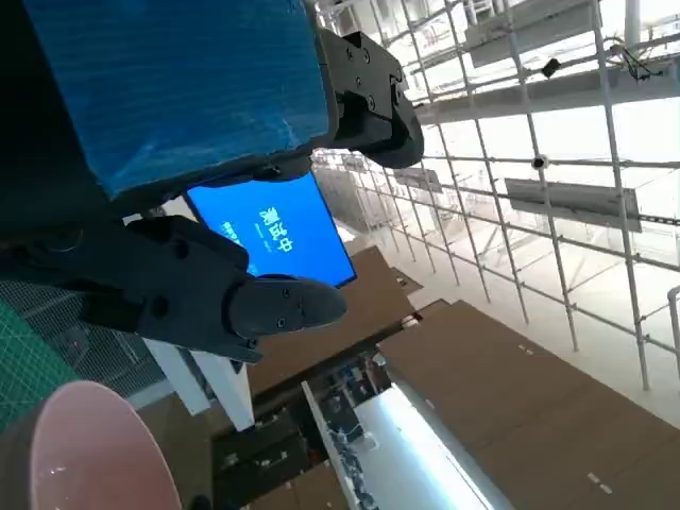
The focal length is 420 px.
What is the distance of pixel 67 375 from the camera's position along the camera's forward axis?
19.61 inches

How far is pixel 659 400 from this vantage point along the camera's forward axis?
2.53 metres

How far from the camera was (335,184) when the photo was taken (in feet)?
18.73

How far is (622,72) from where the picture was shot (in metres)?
2.42

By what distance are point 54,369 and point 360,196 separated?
5456mm

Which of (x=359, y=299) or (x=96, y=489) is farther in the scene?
(x=359, y=299)

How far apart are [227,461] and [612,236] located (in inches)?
124.88

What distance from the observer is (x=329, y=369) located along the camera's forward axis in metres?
3.04

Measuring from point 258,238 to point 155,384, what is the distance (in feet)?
1.63

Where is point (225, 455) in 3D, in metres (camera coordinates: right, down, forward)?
(-0.676, 1.184, 2.481)

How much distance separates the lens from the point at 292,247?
1212 mm

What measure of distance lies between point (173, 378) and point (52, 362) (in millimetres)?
618

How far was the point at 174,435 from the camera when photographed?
2219 mm

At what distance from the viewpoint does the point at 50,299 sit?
3.486 feet

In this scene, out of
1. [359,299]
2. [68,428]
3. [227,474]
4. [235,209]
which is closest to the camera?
[68,428]

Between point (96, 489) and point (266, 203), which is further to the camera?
point (266, 203)

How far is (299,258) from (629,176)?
2.72 meters

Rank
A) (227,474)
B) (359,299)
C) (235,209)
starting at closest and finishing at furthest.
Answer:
(235,209), (227,474), (359,299)

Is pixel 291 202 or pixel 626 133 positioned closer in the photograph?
pixel 291 202

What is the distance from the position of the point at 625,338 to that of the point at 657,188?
1.07 meters

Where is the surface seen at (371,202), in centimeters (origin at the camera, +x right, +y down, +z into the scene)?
(45.4, -76.8, 579.8)

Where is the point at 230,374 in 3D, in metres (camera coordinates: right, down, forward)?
(-0.290, 0.312, 1.112)

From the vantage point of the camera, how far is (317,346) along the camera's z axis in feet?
10.17
